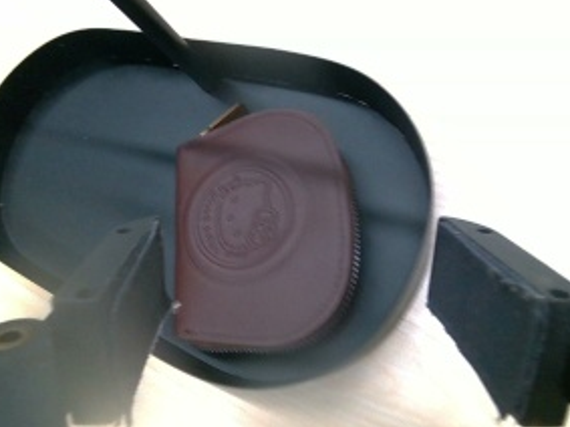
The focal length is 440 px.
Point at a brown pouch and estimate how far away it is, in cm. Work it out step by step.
Position in the image: (266, 216)
Opposite edges: (266, 111), (266, 351)
Apparent span = 351 - 111 = 240 px
Actual span ≈ 10.7 cm
Distance = focal length × actual span / apparent span = 440 × 10.7 / 240 = 19.6 cm
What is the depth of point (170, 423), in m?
0.208
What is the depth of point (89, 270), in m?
0.078
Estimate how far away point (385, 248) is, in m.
0.193
